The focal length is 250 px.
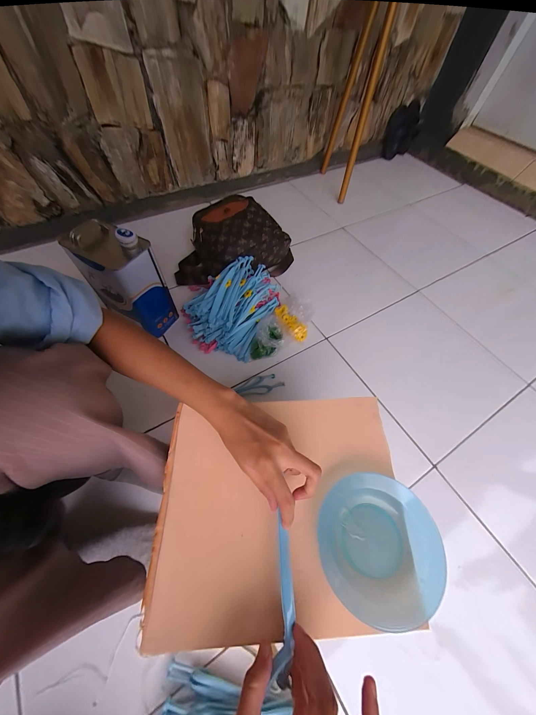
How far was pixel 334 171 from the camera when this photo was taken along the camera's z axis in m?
1.142

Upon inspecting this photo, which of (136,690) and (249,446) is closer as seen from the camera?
(249,446)

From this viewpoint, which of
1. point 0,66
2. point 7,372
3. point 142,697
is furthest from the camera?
point 0,66

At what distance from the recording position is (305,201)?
1094 mm

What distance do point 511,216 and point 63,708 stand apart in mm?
1894

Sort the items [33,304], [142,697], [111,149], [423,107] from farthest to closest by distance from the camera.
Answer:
[423,107], [111,149], [142,697], [33,304]

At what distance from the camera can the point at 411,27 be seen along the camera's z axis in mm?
865

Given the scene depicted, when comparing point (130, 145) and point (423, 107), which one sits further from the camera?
point (423, 107)

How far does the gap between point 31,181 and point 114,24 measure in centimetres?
43.8

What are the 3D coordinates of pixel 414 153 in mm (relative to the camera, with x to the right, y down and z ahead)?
(733, -1017, 1232)

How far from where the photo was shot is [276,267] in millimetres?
832

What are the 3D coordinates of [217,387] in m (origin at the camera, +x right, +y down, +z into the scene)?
(-0.061, 0.037, 0.298)

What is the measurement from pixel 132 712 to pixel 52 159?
3.907ft

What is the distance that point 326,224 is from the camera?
1177 millimetres

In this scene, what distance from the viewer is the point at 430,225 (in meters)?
1.271

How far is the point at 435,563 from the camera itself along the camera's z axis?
25.5 centimetres

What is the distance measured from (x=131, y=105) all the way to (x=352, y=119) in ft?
2.776

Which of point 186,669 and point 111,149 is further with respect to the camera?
point 111,149

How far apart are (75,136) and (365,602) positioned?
1.144 m

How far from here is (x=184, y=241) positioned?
977 mm

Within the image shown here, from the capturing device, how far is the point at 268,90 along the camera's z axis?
787 millimetres

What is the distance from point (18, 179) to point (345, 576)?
3.712 feet

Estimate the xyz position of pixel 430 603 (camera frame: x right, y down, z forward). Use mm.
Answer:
(156, 237, 238)
